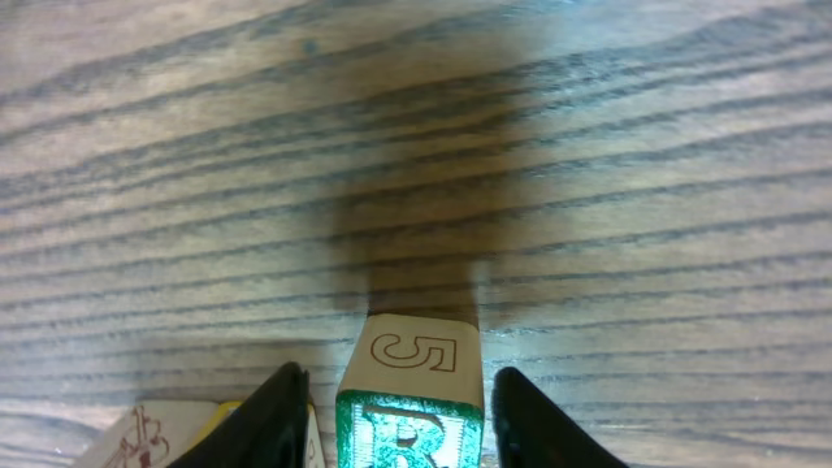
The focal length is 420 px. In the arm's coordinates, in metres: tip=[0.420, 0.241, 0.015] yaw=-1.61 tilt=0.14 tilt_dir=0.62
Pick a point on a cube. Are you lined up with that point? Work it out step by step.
Cube: pixel (408, 404)
Where the gripper would land: (411, 386)
Gap right in the picture ≈ 0.001 m
Gap up in the picture ≈ 0.003 m
Picture right, in the arm's axes = (cos(yaw), sin(yaw)) = (cos(-1.61), sin(-1.61)) = (-0.039, -0.999)
Picture up, in the arm's axes = (-sin(yaw), cos(yaw)) = (0.999, -0.039)
Move = gap right × picture right + gap up × picture up = 0.001 × (-0.039, -0.999) + 0.003 × (0.999, -0.039) = (0.003, -0.001) m
Target = tip + move = (0.420, 0.241) + (0.003, -0.001) = (0.423, 0.240) m
Length of the move = √(0.003² + (-0.001)²) = 0.003 m
Lined up (within 0.02 m)? 0.003 < 0.02, so yes
